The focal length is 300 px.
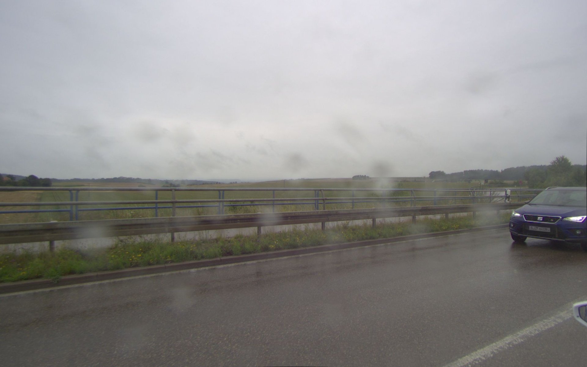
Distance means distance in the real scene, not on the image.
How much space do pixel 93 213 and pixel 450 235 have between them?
1125 centimetres

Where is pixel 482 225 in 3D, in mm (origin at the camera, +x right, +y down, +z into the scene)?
(6928, 1412, 11180)

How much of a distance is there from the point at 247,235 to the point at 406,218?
6059 mm

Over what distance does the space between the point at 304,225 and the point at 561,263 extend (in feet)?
21.8

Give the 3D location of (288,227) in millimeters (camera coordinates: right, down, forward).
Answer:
(-206, 1119, 8295)

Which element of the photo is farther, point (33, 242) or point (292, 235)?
point (292, 235)

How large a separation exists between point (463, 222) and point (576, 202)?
3609mm

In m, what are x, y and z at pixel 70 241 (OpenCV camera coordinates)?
(-4.20, 0.99, 5.61)

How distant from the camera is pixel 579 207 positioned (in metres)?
7.70

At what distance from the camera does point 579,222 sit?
755 centimetres

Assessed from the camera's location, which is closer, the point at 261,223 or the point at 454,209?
the point at 261,223

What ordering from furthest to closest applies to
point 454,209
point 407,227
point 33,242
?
point 454,209 > point 407,227 > point 33,242

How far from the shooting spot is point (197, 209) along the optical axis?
33.7 ft

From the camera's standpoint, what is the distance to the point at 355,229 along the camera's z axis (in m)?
8.72

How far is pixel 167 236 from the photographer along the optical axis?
6326mm

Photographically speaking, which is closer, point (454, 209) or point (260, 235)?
point (260, 235)

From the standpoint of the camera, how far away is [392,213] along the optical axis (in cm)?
954

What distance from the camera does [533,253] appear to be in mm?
8144

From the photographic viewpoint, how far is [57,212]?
8.98 m

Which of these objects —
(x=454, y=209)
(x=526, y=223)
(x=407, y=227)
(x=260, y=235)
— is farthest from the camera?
(x=454, y=209)

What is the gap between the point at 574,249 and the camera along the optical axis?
24.6 feet

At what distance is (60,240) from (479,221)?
41.9 ft

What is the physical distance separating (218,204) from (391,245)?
5.77 metres
